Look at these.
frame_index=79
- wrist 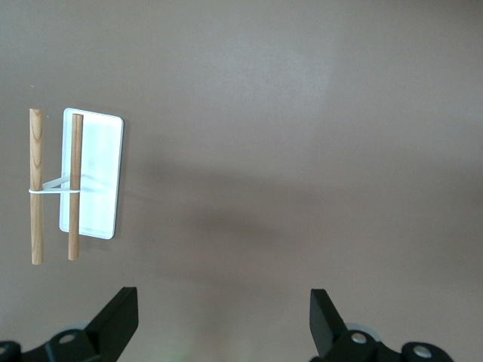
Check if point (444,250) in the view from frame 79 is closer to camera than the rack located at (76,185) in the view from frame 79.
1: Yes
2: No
2
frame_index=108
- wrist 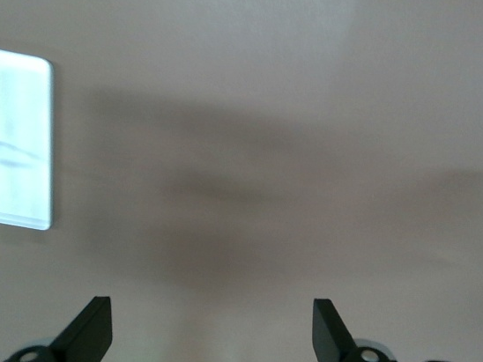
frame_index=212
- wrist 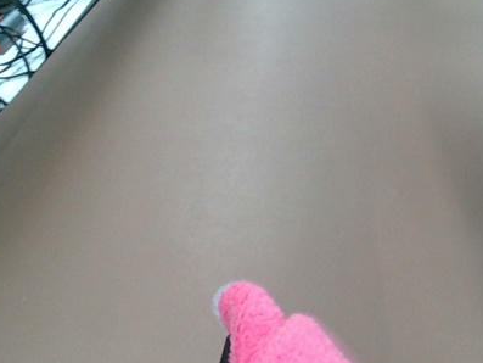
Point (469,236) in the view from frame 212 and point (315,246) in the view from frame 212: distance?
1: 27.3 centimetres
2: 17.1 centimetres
2
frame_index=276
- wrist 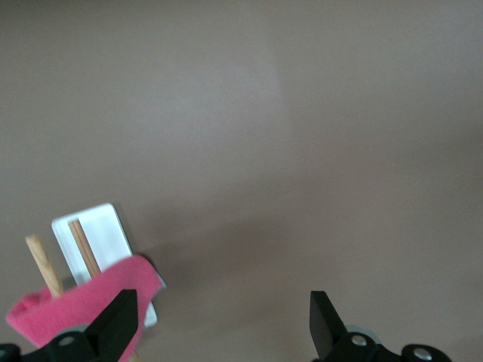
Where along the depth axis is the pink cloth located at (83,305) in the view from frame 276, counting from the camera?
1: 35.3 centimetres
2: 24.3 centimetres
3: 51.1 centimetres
1
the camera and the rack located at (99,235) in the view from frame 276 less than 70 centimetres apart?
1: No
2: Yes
2
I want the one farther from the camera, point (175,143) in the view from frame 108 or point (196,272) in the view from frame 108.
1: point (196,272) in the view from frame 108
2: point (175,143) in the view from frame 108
1
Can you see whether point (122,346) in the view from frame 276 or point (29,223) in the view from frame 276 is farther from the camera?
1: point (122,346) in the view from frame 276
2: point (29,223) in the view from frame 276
2
